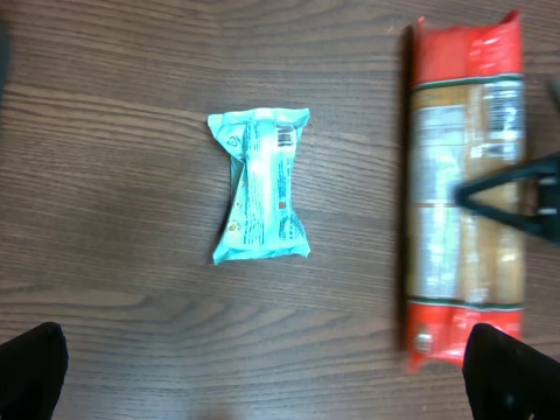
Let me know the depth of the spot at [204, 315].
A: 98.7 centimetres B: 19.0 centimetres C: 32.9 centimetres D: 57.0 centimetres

C

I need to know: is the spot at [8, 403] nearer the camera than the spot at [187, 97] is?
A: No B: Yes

B

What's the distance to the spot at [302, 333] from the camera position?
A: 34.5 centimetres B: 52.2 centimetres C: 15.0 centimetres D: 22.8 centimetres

A

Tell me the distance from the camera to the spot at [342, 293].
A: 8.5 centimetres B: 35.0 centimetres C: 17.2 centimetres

B

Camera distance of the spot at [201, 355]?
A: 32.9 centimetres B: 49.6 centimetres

A

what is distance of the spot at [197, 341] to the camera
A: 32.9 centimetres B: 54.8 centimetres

A

